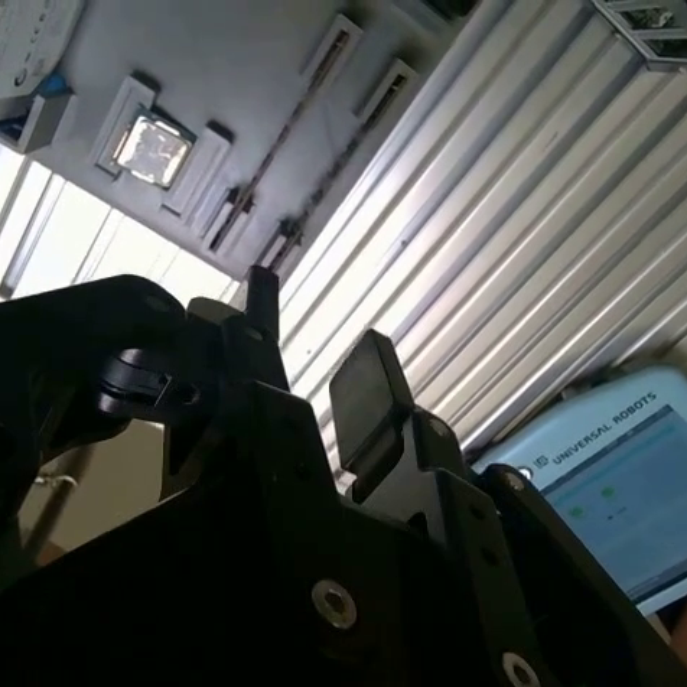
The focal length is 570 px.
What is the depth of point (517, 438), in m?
0.40
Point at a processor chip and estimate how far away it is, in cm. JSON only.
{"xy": [155, 150], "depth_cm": 31.9}
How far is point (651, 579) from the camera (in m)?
0.46
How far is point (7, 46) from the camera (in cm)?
24.3
